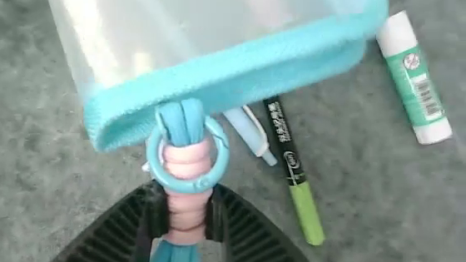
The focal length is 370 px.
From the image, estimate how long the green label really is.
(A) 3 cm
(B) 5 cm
B

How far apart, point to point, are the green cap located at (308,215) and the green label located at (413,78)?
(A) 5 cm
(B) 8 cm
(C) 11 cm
C

